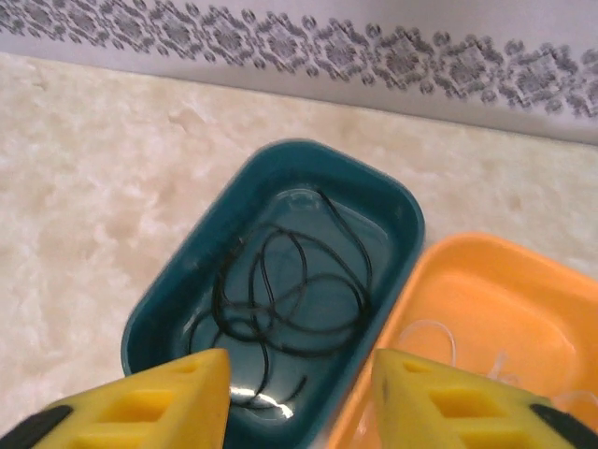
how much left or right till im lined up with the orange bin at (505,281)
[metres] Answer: Best guess: 0.174 metres to the right.
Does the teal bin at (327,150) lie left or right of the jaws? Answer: I'd say right.
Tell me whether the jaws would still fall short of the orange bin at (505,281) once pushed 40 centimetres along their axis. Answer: No
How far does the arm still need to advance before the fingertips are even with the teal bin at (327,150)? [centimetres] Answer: 24.9 centimetres.
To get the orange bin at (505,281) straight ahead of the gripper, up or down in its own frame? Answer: You'd move down.
